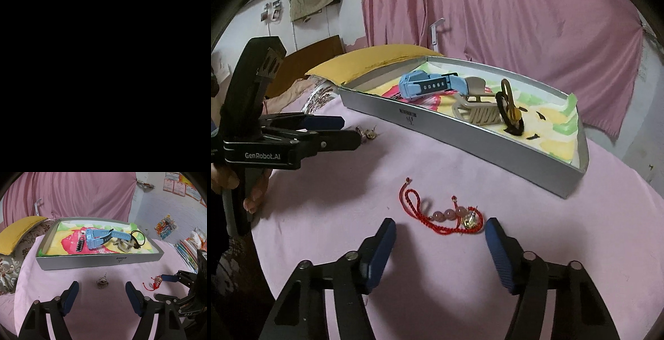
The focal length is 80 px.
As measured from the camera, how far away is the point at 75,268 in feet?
0.48

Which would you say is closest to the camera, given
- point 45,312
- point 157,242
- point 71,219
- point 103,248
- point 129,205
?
point 45,312

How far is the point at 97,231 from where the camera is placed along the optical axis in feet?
0.65

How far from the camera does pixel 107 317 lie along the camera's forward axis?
0.323 ft

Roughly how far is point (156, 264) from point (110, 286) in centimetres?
18.3

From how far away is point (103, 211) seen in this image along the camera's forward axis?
42.19 inches

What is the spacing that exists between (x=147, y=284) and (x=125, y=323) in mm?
100

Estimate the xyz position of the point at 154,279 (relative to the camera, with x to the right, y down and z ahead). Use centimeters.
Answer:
(13.1, 4.4, 16.7)

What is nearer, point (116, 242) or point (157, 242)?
point (116, 242)

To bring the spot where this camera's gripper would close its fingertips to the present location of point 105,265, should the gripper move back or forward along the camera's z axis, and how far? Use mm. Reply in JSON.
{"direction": "forward", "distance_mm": 32}

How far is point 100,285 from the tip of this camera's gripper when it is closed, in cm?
0.8

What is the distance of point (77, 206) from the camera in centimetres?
93.6

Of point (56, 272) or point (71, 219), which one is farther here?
point (71, 219)

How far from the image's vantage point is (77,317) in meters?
0.09

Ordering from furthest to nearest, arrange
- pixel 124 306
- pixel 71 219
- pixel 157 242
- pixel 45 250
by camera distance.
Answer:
pixel 157 242 → pixel 71 219 → pixel 45 250 → pixel 124 306

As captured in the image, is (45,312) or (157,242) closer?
(45,312)

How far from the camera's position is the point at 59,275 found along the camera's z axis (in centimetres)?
13.3

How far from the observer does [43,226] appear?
1.760ft

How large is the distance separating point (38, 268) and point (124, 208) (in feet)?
4.65

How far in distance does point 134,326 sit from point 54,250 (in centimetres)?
22.5

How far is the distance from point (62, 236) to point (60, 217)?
3.675 feet

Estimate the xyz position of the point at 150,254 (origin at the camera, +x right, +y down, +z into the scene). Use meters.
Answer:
(0.120, -0.019, 0.174)

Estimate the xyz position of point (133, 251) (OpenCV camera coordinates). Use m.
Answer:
(0.093, -0.030, 0.221)

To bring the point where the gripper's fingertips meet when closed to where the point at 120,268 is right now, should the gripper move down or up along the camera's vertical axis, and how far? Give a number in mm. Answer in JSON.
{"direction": "up", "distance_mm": 21}

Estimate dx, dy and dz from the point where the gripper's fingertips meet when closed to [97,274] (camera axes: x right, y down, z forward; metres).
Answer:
(-0.010, -0.011, 0.020)

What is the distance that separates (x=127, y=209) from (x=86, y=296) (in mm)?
1447

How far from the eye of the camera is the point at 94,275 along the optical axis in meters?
0.15
